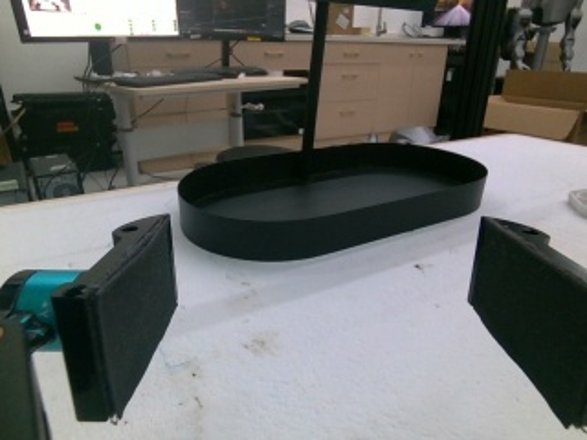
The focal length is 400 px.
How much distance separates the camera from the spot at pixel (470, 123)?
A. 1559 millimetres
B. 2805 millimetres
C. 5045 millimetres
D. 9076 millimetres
A
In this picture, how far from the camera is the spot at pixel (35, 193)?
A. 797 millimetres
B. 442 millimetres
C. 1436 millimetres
C
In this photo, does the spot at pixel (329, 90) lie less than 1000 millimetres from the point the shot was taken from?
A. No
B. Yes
A
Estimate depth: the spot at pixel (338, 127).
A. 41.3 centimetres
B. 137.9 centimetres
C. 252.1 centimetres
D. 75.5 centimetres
C
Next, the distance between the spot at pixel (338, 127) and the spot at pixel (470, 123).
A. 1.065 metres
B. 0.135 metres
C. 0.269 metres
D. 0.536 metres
A
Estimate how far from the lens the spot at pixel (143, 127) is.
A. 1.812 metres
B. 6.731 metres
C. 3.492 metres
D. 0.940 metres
A
